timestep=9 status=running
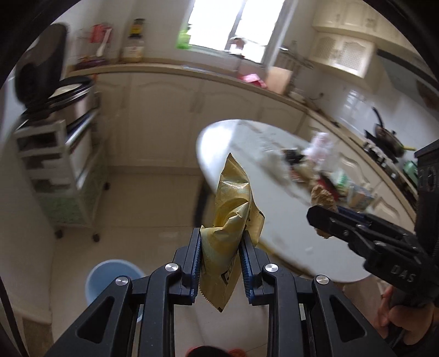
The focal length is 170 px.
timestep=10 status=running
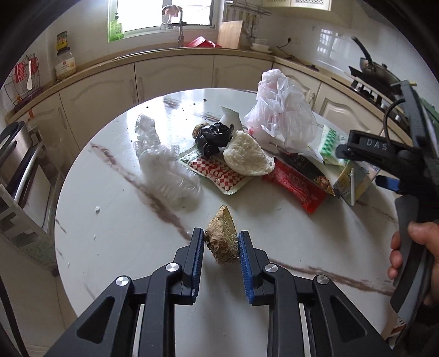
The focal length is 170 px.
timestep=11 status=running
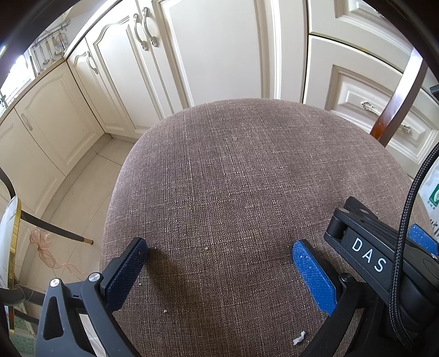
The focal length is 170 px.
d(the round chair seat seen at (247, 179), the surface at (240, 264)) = 6.1 cm
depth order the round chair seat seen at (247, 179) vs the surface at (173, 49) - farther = the surface at (173, 49)
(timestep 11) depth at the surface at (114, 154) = 98.0 cm
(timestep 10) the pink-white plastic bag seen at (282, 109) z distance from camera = 17.5 cm
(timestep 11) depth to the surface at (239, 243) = 10.2 cm
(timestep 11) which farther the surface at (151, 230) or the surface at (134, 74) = the surface at (134, 74)
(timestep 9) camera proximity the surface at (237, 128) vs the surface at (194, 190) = the surface at (237, 128)
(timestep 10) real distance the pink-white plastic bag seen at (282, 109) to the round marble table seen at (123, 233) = 20.9 cm
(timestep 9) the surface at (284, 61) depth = 124.6 cm
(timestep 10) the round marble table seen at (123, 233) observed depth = 13.6 cm
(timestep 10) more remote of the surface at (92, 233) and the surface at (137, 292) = the surface at (92, 233)
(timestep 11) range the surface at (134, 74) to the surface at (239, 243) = 63.8 cm
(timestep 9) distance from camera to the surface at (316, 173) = 36.7 cm
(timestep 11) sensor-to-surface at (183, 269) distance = 9.6 cm
